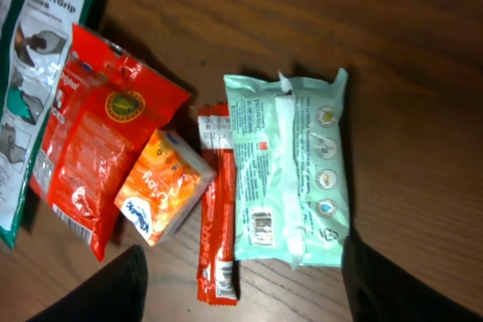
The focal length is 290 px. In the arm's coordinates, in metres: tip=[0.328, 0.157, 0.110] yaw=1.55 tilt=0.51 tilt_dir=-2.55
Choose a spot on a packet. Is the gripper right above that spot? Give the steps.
Packet: pixel (292, 200)
Spot straight below the gripper: (285, 210)
Error right in the image ≈ 0.005 m
Error up in the image ≈ 0.007 m
Image right, in the arm's axes = (cos(yaw), sin(yaw)) = (cos(1.55), sin(1.55)) = (0.021, 1.000)
Image up, in the arm's axes = (-sin(yaw), cos(yaw)) = (-1.000, 0.021)
Move = error right × image right + error up × image up = 0.005 × (0.021, 1.000) + 0.007 × (-1.000, 0.021) = (-0.007, 0.005) m
Target = tip + move = (0.328, 0.157) + (-0.007, 0.005) = (0.321, 0.162) m
Distance to move = √((-0.007)² + 0.005²) = 0.009 m
Lined up (within 0.02 m)? 0.009 < 0.02, so yes
